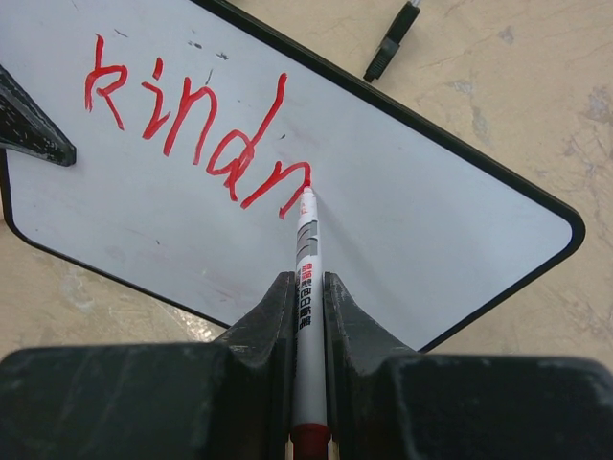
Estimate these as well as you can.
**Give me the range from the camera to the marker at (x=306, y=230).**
15.8 centimetres

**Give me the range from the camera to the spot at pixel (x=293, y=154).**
18.0 centimetres

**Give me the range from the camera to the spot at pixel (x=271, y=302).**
10.9 centimetres

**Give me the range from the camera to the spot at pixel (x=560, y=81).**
35.0 centimetres

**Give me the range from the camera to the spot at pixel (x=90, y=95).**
17.6 centimetres

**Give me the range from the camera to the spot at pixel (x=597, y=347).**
33.8 centimetres

